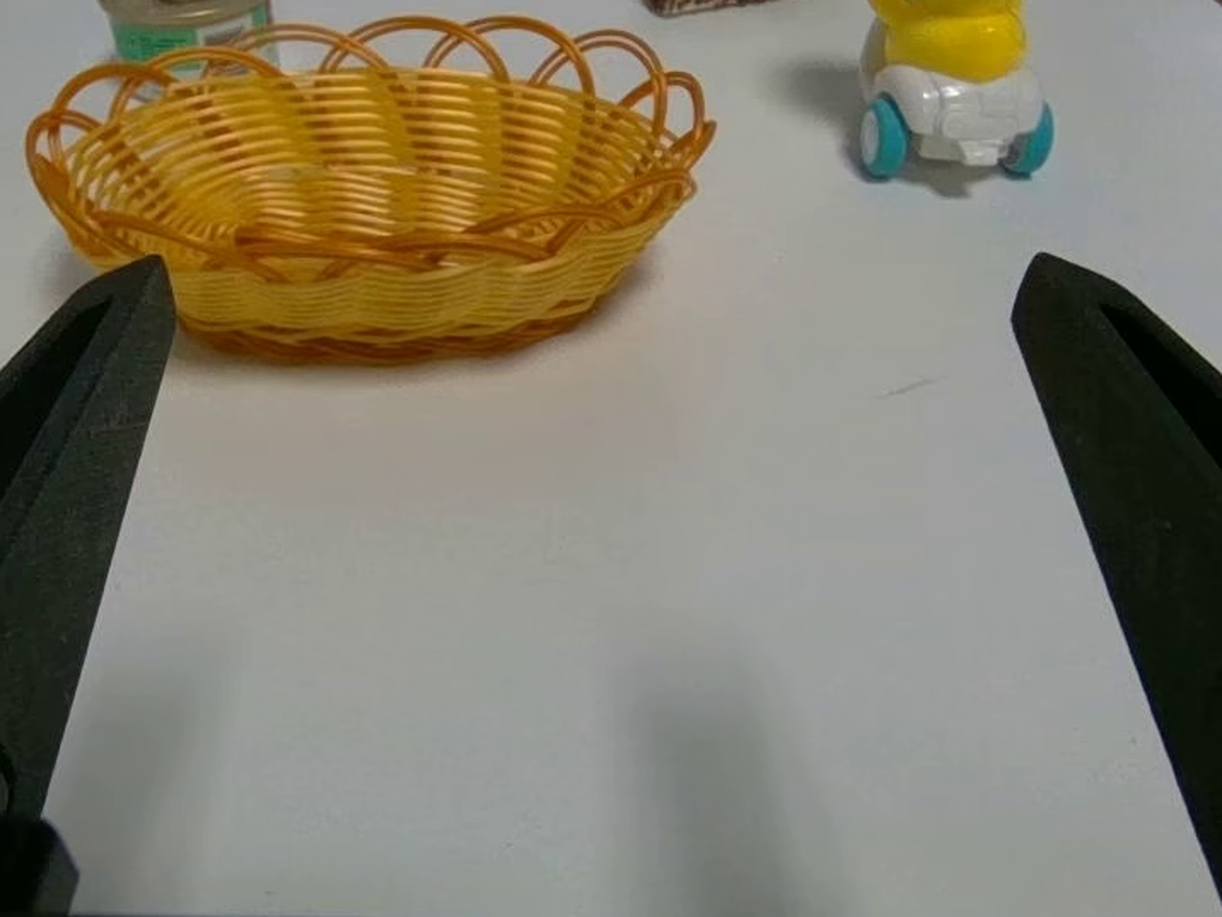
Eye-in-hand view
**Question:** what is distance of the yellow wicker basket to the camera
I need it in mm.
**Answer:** Roughly 334 mm.

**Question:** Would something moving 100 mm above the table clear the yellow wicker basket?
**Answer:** Yep.

